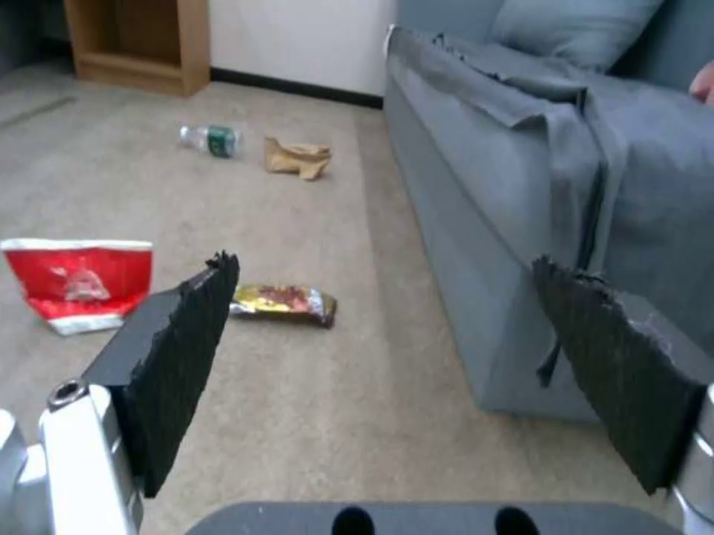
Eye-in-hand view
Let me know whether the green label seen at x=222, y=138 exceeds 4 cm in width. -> Yes
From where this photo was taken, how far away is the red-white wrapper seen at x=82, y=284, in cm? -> It's roughly 48.7 cm from the lens.
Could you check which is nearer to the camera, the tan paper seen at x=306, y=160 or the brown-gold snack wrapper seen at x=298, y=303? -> The brown-gold snack wrapper is closer to the camera.
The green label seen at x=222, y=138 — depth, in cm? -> The depth is 99.5 cm.
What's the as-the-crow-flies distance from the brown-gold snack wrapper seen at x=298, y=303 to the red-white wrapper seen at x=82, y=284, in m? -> Estimated: 0.292 m.
